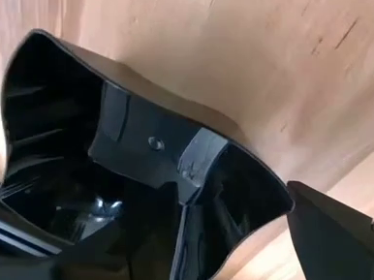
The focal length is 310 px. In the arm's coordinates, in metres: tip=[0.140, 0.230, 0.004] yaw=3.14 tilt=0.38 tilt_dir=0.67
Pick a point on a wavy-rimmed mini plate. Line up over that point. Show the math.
Wavy-rimmed mini plate: at (103, 184)
Spot straight below the gripper: (235, 196)
Error right in the picture ≈ -0.063 m
Error up in the picture ≈ -0.017 m, after correcting for the viewing angle (in raw pixels, the point is above the landing spot)
Picture right, in the arm's axes = (cos(yaw), sin(yaw)) = (cos(3.14), sin(3.14)) = (-1.000, 0.002)
Picture up, in the arm's axes = (-sin(yaw), cos(yaw)) = (-0.002, -1.000)
Move = error right × picture right + error up × picture up = -0.063 × (-1.000, 0.002) + (-0.017) × (-0.002, -1.000) = (0.063, 0.017) m
Goal = tip + move = (0.140, 0.230) + (0.063, 0.017) = (0.203, 0.247) m
Distance to move = √(0.063² + 0.017²) = 0.065 m
Lined up before moving (within 0.02 m)? 0.065 ≥ 0.02, so no
